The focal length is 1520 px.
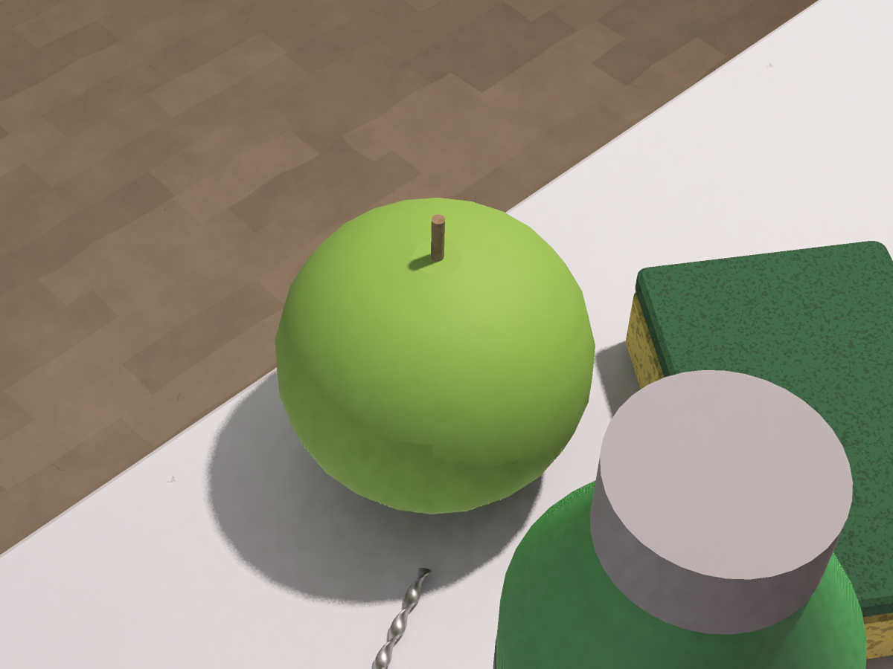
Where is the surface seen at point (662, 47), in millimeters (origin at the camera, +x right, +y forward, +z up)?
(258, 1820, 342)

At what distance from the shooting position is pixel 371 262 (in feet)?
0.94

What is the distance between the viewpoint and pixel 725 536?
0.18 meters

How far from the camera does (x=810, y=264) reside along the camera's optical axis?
332 millimetres

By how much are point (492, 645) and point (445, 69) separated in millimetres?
1533

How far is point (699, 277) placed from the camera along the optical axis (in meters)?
0.33

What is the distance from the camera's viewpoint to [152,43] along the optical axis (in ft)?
5.92

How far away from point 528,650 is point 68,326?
4.543ft

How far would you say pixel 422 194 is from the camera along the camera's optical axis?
1657 mm

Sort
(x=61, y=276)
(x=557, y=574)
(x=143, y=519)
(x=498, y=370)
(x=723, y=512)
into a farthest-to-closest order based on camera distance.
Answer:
(x=61, y=276)
(x=143, y=519)
(x=498, y=370)
(x=557, y=574)
(x=723, y=512)

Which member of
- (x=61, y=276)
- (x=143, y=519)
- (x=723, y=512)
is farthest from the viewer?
(x=61, y=276)

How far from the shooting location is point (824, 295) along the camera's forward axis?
1.070 feet

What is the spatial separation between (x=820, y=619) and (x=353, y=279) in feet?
0.40

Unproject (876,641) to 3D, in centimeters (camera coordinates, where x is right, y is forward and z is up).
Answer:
(8.2, 29.2, -5.9)

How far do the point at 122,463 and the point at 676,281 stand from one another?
1.16 meters

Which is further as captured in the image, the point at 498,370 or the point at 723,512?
the point at 498,370

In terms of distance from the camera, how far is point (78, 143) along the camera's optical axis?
1696mm

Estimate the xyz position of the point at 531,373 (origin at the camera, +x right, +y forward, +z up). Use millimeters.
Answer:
(16, 282, -7)

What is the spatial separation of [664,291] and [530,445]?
57mm

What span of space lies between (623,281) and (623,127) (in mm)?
1396

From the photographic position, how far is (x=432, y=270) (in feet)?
0.93

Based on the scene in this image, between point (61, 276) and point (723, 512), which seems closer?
point (723, 512)
